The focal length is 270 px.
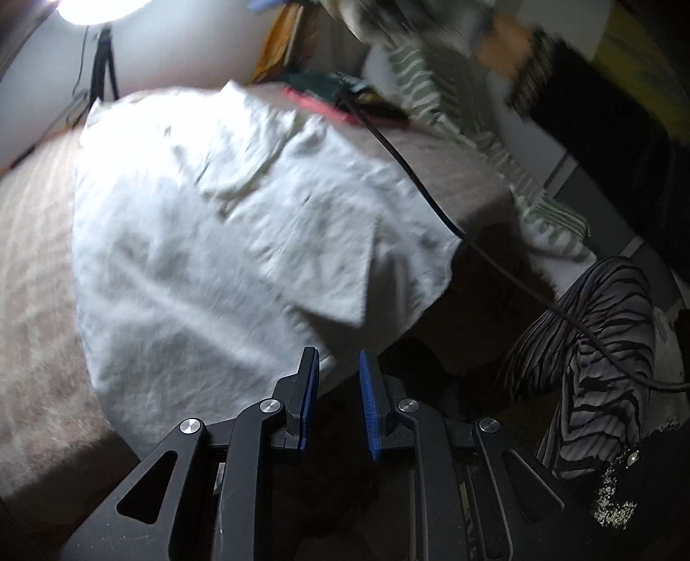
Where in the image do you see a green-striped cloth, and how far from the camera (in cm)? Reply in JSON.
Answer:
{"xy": [436, 86], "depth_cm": 59.4}

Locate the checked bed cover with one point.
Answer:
(39, 302)

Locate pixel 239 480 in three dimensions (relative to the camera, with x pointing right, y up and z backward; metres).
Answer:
(-0.023, -0.045, -0.047)

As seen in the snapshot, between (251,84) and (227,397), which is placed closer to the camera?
(227,397)

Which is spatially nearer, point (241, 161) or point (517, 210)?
point (241, 161)

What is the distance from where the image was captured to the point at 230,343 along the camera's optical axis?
122mm

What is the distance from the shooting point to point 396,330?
185 mm

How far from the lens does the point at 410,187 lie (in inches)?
10.75

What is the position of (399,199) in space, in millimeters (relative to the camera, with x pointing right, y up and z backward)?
(60, 88, -253)

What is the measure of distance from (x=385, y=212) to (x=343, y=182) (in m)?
0.051

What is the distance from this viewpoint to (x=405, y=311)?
194mm

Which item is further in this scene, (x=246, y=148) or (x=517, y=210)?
(x=517, y=210)

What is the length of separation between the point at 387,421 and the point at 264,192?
186 millimetres

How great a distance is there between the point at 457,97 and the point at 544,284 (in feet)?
2.343

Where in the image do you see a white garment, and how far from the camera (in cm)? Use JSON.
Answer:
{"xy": [224, 225], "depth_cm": 16.3}

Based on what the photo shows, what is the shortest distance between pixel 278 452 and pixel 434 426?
0.152 ft

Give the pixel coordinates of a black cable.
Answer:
(412, 174)

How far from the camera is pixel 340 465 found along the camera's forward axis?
378mm

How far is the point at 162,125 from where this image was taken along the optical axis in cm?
23.9

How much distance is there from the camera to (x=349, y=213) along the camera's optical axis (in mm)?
207

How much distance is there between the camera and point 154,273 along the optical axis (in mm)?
125

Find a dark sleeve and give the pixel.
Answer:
(604,130)
